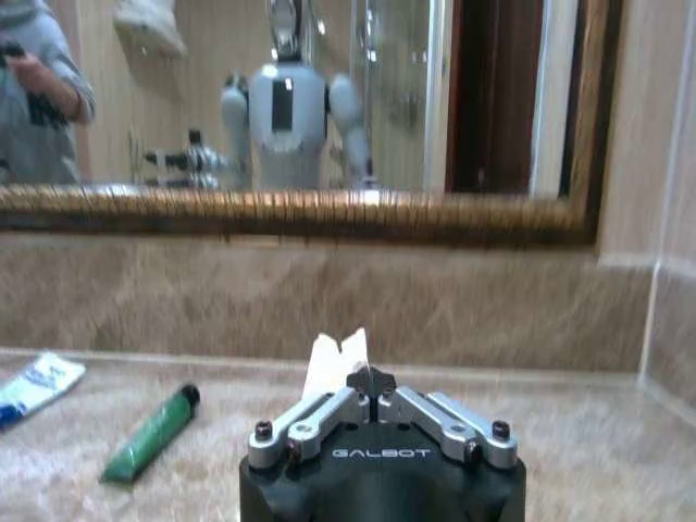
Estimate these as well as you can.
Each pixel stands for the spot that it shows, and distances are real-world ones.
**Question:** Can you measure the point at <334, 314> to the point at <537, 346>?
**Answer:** 27.7 centimeters

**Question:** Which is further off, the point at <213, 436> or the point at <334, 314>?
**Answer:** the point at <334, 314>

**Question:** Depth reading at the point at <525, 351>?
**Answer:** 47.7 centimeters

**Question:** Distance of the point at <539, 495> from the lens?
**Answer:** 30.0 centimeters

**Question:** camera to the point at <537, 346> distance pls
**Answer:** 47.5 centimeters

